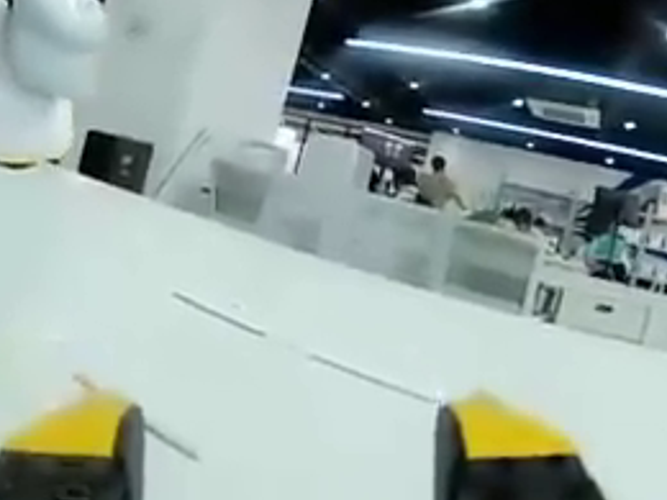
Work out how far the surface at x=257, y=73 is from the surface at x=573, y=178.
3.94 m.

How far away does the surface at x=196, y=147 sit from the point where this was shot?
3.08 m.

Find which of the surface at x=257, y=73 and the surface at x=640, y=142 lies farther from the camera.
The surface at x=640, y=142.

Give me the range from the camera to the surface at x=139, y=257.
0.69 m.

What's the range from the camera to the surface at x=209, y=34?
2.91 m.

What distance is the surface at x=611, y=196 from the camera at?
5.31 m.

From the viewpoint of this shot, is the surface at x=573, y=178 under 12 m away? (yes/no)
Yes.

